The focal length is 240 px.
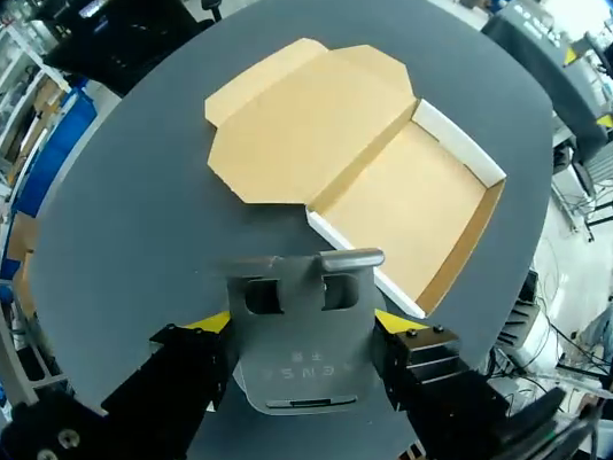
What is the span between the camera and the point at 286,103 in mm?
242

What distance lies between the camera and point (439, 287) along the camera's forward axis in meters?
0.21

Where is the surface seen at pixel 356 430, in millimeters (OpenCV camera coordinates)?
(58, 233, 203)

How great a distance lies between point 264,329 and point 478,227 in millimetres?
241

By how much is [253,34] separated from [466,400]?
503mm

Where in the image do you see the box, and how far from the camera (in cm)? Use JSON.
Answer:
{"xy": [409, 202], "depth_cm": 25.2}

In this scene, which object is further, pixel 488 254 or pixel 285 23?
pixel 285 23

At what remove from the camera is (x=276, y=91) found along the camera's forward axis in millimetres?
248

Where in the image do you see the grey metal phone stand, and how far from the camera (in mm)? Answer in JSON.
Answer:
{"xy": [301, 338], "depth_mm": 95}

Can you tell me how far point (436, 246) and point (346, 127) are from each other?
0.16 m

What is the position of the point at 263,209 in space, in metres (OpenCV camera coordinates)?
(-0.046, -0.022, 0.256)

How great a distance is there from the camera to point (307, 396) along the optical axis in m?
0.10

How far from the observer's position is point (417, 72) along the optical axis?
0.29 meters

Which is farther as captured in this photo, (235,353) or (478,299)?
(478,299)

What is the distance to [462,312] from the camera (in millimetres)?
226

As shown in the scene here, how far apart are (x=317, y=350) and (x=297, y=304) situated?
0.02 meters

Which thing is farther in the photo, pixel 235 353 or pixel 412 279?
pixel 412 279

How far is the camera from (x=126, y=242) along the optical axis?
0.25m

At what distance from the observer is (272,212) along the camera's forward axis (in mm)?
255
